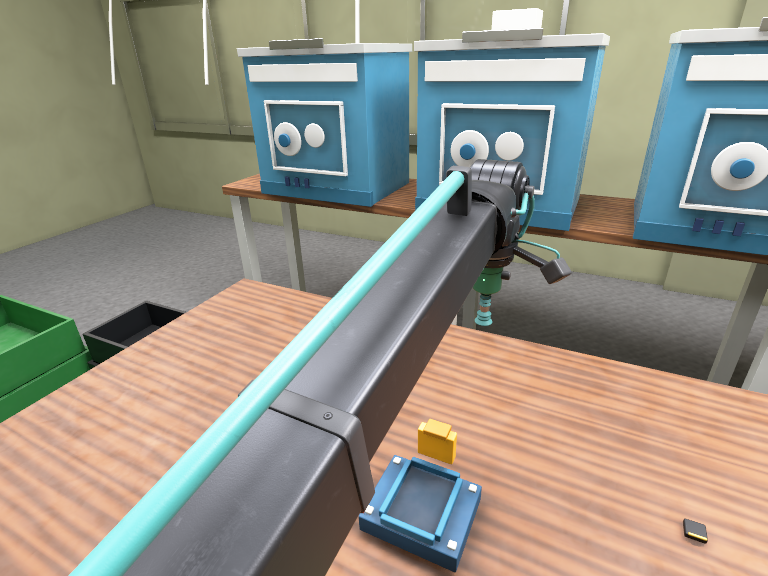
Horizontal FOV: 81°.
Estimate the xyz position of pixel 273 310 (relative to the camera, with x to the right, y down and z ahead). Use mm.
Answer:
(-268, 55, 1094)

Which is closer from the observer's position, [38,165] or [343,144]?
[343,144]

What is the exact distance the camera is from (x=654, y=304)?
2647 millimetres

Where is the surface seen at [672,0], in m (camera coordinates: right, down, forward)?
(1.448, -1.443, 2.264)

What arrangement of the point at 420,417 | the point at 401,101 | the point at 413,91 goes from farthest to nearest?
the point at 413,91, the point at 401,101, the point at 420,417

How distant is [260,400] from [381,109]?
171.1 centimetres

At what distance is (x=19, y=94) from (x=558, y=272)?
4551 mm

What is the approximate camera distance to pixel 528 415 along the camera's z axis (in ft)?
2.486

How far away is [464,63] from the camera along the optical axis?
143.3cm

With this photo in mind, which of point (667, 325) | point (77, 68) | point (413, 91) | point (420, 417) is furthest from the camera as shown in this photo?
point (77, 68)

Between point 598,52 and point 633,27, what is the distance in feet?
4.810

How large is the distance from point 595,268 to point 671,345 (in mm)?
827

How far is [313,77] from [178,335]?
3.718 feet

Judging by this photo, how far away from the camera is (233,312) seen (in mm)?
1091

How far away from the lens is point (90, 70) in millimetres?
3979

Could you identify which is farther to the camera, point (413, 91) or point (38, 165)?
point (38, 165)

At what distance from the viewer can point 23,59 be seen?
3525mm

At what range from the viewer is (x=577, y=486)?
63.3cm

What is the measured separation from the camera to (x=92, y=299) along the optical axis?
2887mm

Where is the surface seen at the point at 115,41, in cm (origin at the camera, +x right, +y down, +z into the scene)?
(-236.6, -217.2, 397.6)

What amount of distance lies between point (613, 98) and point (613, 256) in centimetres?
95.7

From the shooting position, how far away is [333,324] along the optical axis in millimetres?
265

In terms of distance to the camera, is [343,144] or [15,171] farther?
[15,171]
